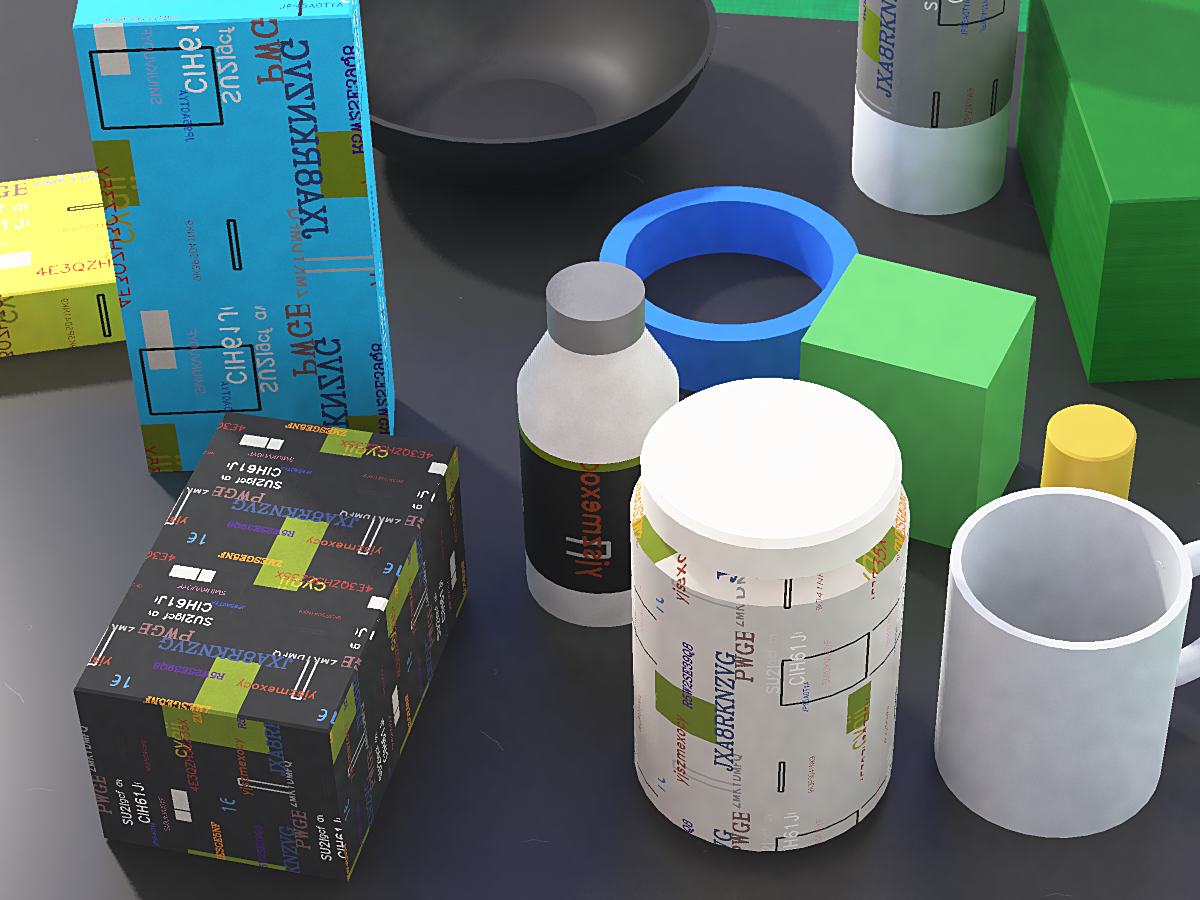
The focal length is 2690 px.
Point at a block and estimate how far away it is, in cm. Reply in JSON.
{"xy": [930, 380], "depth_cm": 85.5}
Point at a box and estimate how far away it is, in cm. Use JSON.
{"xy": [239, 213], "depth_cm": 86.4}
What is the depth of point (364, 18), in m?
1.10
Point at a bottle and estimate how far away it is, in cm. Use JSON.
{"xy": [588, 440], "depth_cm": 82.0}
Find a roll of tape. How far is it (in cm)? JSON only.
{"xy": [732, 231], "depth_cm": 101.9}
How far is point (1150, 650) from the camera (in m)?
0.76
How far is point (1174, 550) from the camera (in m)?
0.78
